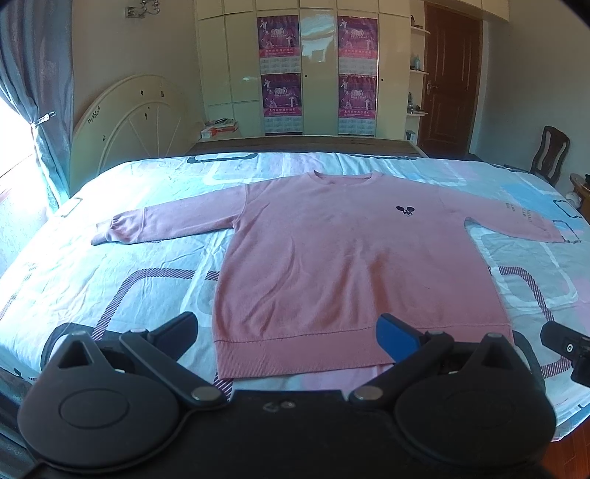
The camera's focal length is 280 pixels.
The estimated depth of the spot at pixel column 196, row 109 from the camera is 2.23 meters.
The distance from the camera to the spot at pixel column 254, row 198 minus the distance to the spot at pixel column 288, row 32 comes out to -1.34 meters.
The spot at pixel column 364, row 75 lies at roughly 2.24 meters from the camera.
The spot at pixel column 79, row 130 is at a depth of 0.89 meters.
